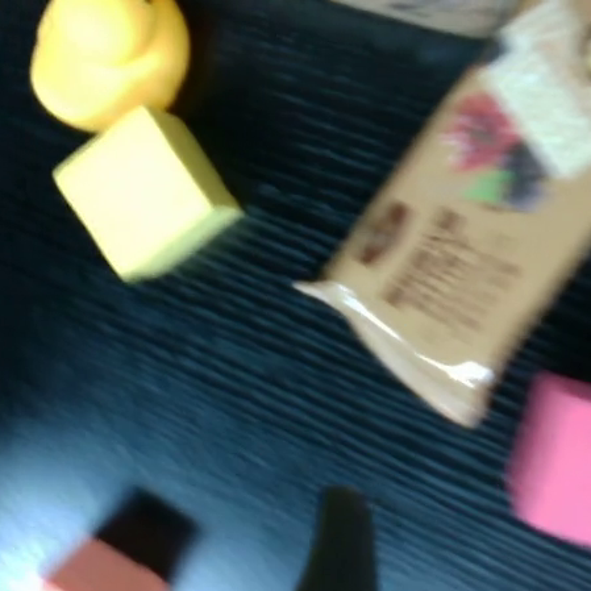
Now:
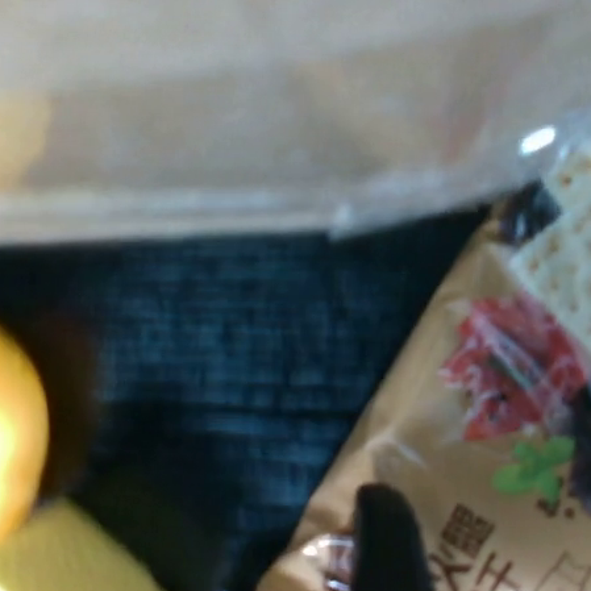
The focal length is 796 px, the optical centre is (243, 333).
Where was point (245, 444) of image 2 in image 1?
[290, 118]
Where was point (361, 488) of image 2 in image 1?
on the gripper
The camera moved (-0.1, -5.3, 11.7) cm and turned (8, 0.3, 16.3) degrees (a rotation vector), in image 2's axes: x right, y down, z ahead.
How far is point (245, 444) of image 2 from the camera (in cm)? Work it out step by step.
In image 1: (290, 118)
Lens distortion: small
With the camera's turn undone = (290, 118) rotated by (-8, -0.3, -16.3) degrees = (240, 228)
Parallax in y = 228 - 444 = -216 px
Pixels from centre = 228 - 333 = -105 px
Depth = (focal length · move down - pixels from centre · move ahead) / parallax = (796 · (-5.3) - (-105) · 11.7) / (-216) = (-4218.8 - (-1228.5)) / (-216) = -2990.3 / (-216) = 13.8 cm
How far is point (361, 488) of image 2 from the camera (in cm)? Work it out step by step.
In image 1: it moves with the camera, so can't triangulate
Depth by eye ≈ 11.3 cm
